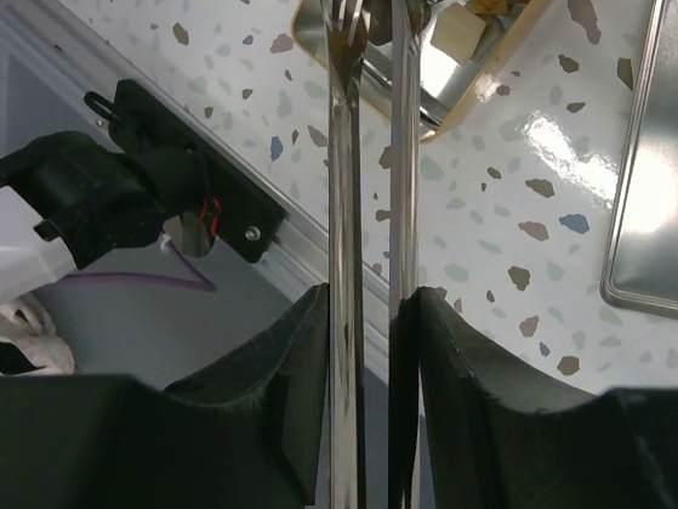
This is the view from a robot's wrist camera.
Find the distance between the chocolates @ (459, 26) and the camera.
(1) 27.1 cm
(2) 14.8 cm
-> (1) 27.1 cm
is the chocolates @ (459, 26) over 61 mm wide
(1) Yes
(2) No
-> (2) No
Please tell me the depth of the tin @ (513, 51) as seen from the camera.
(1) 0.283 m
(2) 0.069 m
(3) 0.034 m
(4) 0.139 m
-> (1) 0.283 m
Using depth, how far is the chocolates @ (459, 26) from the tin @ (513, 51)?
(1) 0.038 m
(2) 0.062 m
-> (1) 0.038 m
